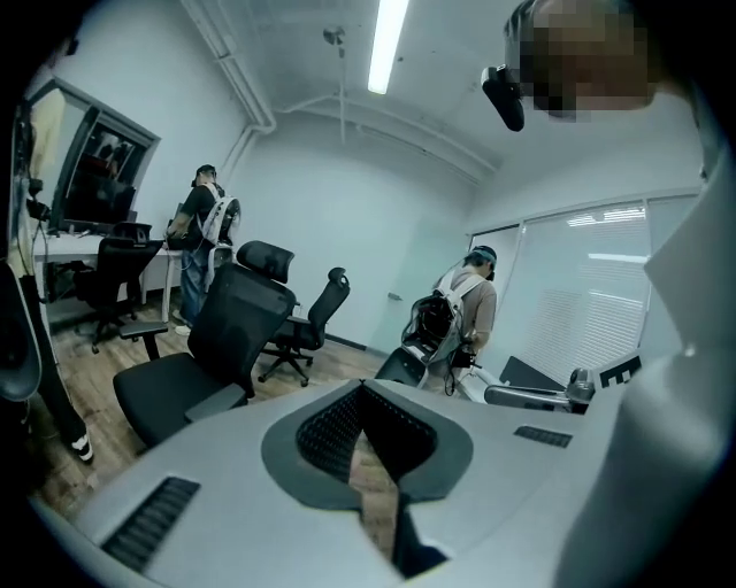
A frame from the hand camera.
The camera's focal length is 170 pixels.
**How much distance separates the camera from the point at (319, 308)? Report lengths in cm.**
Estimated at 167.9 centimeters.

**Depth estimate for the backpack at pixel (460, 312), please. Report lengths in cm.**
Estimated at 86.3 centimeters.

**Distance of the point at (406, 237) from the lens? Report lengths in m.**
Somewhere near 2.499 meters.

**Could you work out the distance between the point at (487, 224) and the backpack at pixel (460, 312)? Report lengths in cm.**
Straight line: 198.9 centimeters.

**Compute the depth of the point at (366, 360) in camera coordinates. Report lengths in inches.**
Around 98.4 inches.

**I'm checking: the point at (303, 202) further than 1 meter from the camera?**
Yes

